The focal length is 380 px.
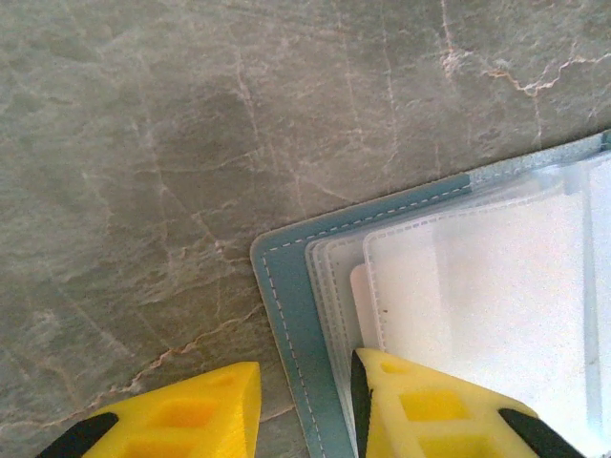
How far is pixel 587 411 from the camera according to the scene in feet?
0.394

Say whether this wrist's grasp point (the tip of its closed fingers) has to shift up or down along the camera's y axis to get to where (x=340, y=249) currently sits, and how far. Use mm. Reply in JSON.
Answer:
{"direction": "up", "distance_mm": 30}

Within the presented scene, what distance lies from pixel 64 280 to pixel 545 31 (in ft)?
0.424

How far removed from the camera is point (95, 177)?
0.076m

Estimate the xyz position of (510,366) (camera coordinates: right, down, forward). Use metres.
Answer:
(0.059, 0.039, 0.105)

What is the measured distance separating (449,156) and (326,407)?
74 mm

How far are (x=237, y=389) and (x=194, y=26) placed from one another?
0.073m

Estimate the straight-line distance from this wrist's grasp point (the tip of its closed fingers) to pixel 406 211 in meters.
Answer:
0.047

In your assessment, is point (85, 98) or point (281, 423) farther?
point (281, 423)

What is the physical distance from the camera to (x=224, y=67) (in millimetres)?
77

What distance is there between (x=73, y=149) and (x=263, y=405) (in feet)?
0.249

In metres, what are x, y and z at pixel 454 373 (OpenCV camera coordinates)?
(0.041, 0.038, 0.098)

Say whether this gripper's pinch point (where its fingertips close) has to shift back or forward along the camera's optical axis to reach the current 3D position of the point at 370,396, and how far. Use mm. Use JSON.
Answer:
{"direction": "back", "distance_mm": 25}

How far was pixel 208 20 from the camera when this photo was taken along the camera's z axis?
75mm

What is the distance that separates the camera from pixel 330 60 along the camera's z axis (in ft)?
0.272

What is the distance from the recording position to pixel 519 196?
0.329 feet

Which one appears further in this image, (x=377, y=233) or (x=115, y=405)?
(x=377, y=233)

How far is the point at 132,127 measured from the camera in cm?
7.6

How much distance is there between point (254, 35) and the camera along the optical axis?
0.255 feet

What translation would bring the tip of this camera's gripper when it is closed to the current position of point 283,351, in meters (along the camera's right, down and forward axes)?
(-0.006, -0.004, 0.002)

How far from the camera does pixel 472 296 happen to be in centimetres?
9.7

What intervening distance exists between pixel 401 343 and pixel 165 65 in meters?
0.082

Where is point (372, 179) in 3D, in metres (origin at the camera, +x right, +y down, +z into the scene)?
(0.018, -0.012, 0.092)

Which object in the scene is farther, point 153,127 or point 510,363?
point 510,363

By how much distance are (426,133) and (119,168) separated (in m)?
0.071
